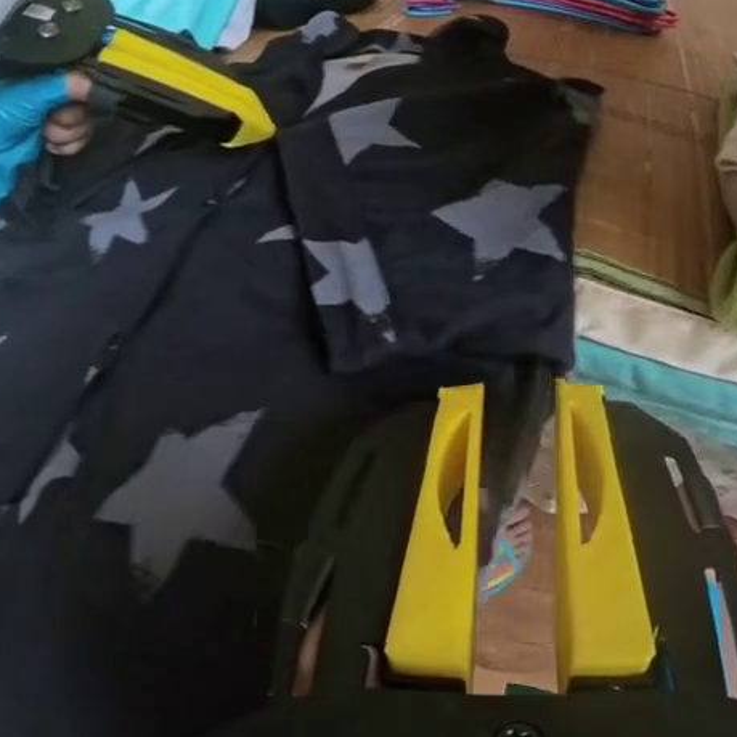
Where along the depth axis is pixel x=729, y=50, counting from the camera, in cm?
35.9 cm
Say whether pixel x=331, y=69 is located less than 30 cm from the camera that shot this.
No
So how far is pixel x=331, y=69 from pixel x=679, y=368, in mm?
397 mm
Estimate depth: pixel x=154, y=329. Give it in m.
0.262 m
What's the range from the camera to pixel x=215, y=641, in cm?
14.3 cm
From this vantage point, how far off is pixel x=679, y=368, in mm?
199 mm
